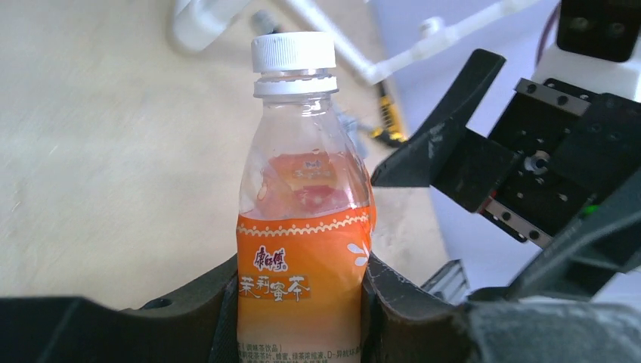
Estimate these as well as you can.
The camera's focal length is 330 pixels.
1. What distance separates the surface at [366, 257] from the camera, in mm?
It's roughly 102 millimeters from the lens.
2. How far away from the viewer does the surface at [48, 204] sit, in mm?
About 192 millimeters from the camera.
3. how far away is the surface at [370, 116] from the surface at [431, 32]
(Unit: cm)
Just about 17.6 centimeters.
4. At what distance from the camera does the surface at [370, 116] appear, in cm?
61.8 centimeters, roughly.
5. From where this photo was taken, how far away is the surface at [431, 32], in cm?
Its depth is about 55.8 centimeters.
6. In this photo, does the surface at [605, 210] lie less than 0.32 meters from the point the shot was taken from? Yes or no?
Yes
